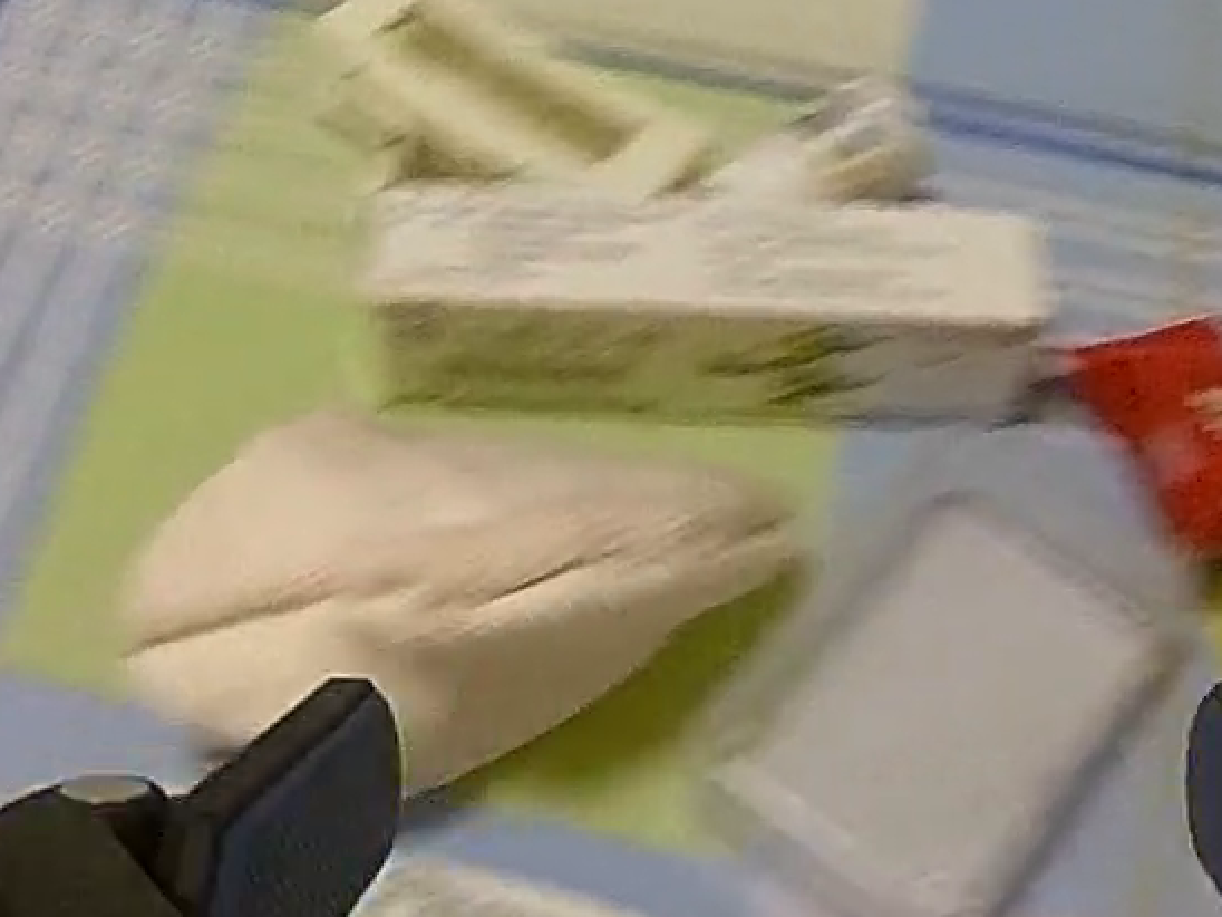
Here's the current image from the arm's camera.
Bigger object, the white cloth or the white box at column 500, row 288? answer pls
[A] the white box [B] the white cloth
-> A
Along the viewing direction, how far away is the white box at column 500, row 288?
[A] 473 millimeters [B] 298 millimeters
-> B
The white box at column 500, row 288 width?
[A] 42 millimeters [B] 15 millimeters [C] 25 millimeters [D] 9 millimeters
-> A
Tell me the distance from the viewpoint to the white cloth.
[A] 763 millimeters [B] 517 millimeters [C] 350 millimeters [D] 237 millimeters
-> D
